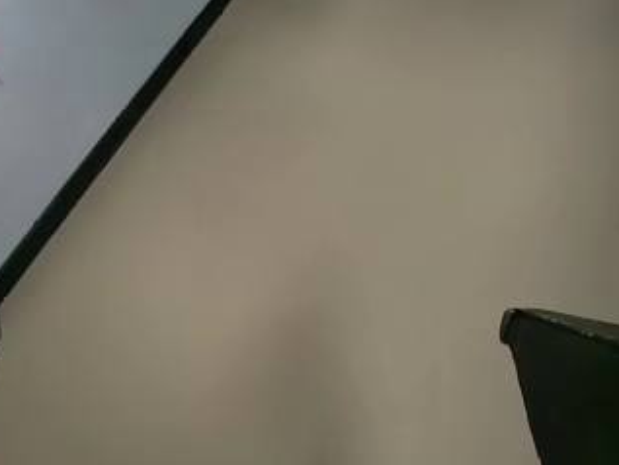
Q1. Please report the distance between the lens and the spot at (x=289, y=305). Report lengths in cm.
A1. Looking through the camera, the spot at (x=289, y=305) is about 17.7cm away.

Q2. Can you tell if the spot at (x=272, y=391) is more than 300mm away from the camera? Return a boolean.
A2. false

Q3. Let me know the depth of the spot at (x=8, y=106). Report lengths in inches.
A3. In this image, the depth of the spot at (x=8, y=106) is roughly 6.3in.

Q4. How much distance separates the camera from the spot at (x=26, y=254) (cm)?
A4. The distance between the lens and the spot at (x=26, y=254) is 15.7cm.

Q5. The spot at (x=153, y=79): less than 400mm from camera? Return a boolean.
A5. true

